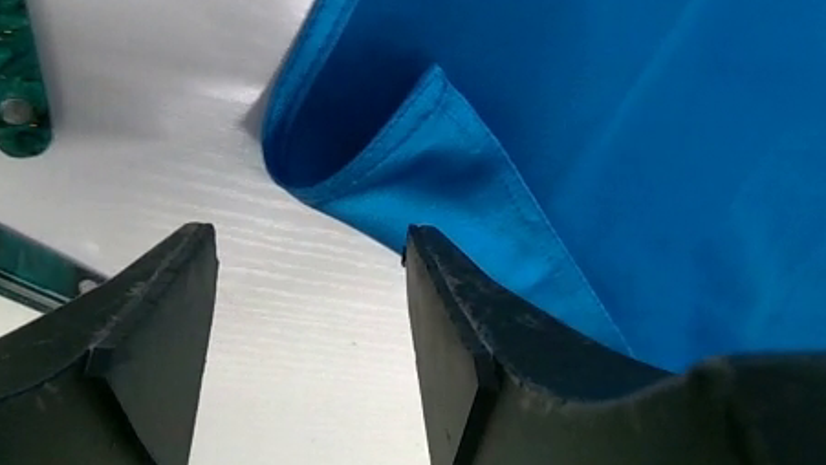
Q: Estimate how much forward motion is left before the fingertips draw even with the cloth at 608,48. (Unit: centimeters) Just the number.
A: 6.7
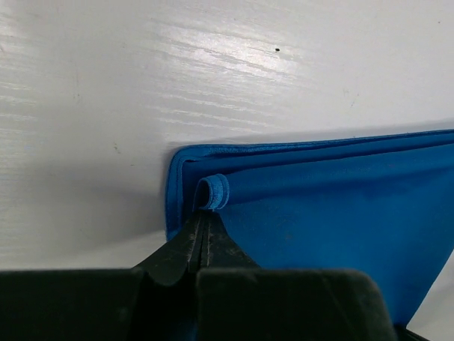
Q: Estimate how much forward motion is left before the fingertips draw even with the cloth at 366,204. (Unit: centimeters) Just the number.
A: 3.3
